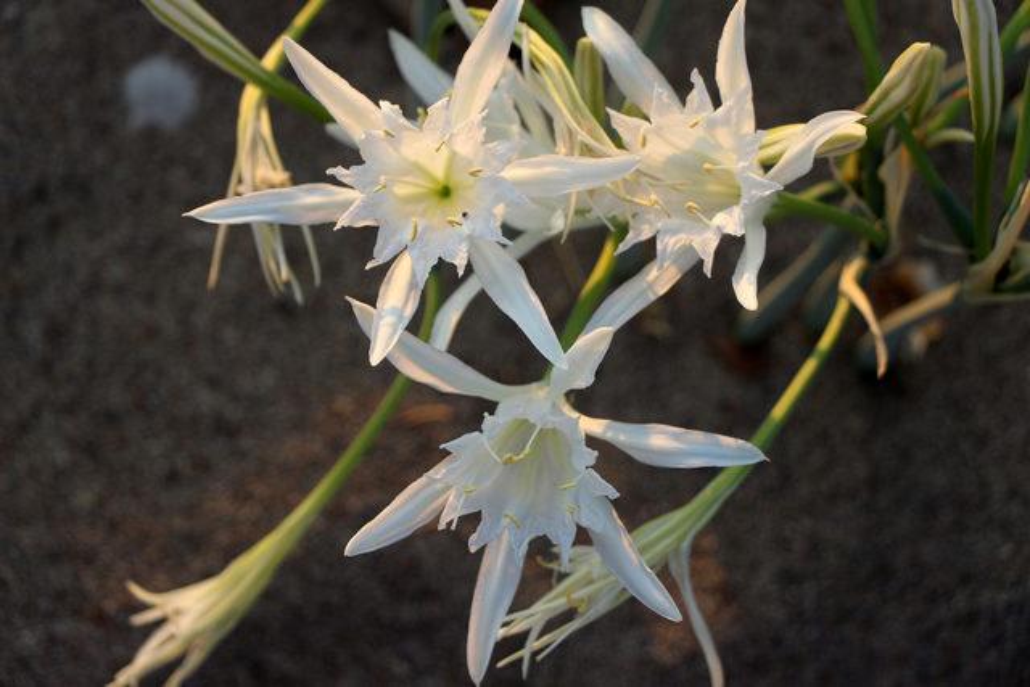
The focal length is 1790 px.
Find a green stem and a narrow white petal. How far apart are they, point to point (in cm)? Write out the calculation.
Green stem: at (356, 444), depth ≈ 64.2 cm
Narrow white petal: at (671, 444), depth ≈ 58.8 cm
Difference across the image ≈ 10.9 cm
Depth difference = 64.2 − 58.8 = 5.4 cm
Total distance = √(difference across the image² + depth difference²) = √(10.9² + 5.4²) = 12.2 cm
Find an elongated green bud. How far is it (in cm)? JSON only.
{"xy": [826, 150], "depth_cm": 56.4}
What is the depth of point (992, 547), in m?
0.890
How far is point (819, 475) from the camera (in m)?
0.914
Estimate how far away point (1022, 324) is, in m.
0.921
